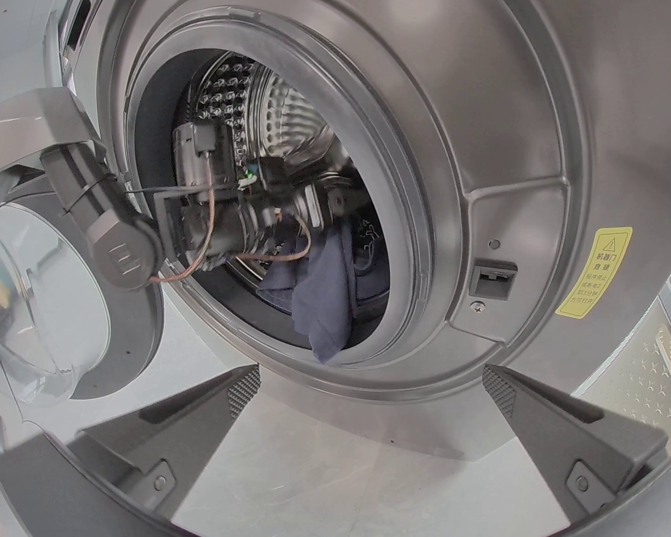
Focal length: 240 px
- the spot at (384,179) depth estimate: 9.9 cm
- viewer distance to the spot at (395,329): 15.9 cm
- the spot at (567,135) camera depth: 5.2 cm
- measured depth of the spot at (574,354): 10.1 cm
